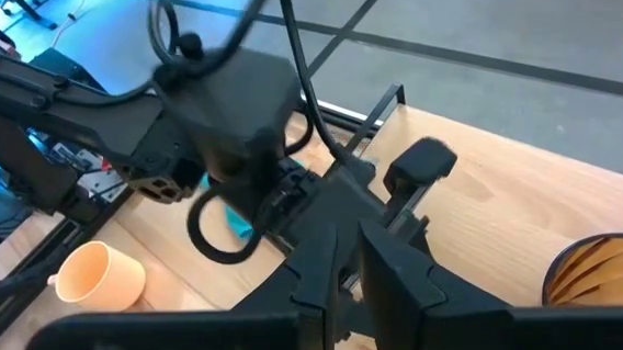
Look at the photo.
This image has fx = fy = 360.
The overall length of the cup @ (111, 278) works out to 11 cm.
The distance between the lens and the cup @ (111, 278) is 49 cm.
